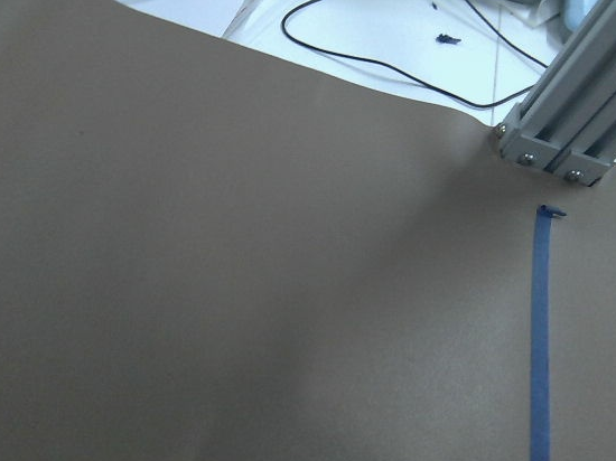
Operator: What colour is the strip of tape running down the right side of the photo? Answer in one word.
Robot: Blue
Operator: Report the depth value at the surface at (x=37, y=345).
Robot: 0.225 meters
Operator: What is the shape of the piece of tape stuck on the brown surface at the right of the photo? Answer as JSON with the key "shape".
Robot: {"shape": "long thin strip"}
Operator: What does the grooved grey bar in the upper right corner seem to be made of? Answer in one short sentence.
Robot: It seems to be made of metal.
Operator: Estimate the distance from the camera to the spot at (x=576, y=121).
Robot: 0.314 meters
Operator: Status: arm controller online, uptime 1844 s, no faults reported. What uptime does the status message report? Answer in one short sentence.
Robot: The reported uptime is 1844 s.
